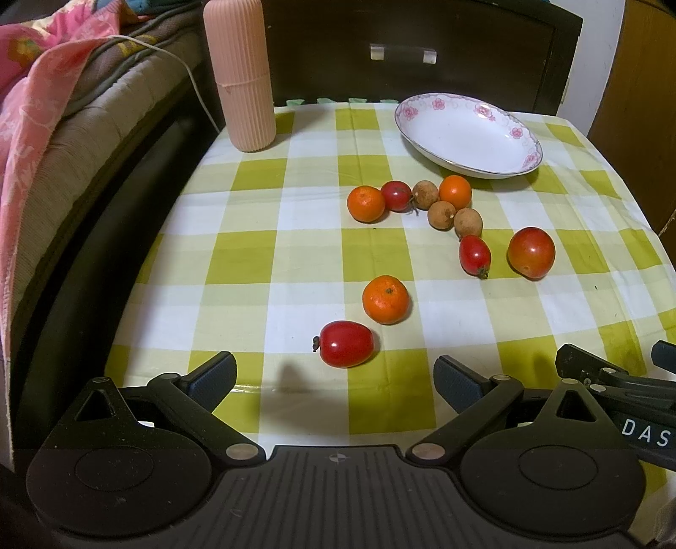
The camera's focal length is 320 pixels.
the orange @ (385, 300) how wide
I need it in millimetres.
Around 33 millimetres across.

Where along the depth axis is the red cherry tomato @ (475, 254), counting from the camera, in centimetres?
22.8 centimetres or so.

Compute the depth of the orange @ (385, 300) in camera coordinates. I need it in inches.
Around 8.0 inches.

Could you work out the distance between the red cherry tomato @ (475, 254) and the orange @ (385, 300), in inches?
Approximately 3.4 inches.

